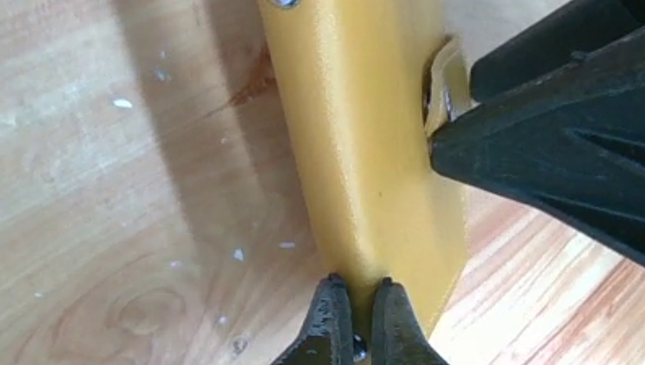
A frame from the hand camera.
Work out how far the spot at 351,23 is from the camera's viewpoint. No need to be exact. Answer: Approx. 131mm.
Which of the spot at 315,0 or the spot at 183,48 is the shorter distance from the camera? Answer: The spot at 315,0.
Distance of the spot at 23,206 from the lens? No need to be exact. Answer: Approx. 144mm.
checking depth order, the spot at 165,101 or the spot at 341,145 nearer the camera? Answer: The spot at 341,145.
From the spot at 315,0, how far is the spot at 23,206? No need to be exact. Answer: Approx. 71mm.
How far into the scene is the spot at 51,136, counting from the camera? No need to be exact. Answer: Approx. 146mm.
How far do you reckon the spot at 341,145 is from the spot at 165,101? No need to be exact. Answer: Approx. 48mm.
